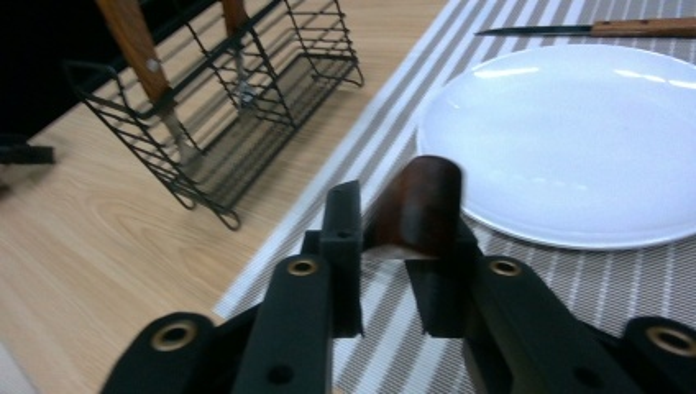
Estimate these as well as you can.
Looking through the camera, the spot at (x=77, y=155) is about 0.461m away.
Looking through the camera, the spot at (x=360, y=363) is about 0.200m away.
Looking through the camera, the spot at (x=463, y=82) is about 0.309m away.
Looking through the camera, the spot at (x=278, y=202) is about 0.302m away.
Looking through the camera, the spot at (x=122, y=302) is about 0.278m away.
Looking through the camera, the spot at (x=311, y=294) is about 0.064m away.
